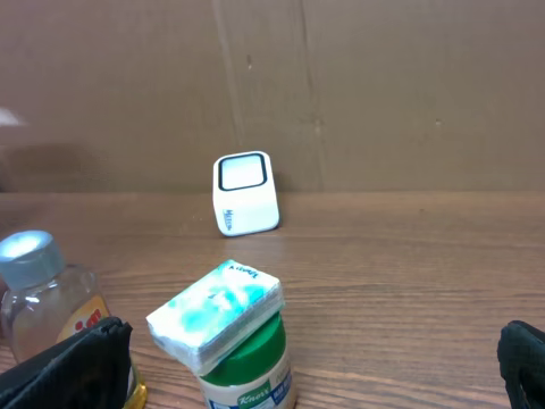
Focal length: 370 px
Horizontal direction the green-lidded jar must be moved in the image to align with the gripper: right.
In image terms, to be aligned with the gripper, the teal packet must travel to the right.
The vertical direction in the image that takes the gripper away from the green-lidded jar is up.
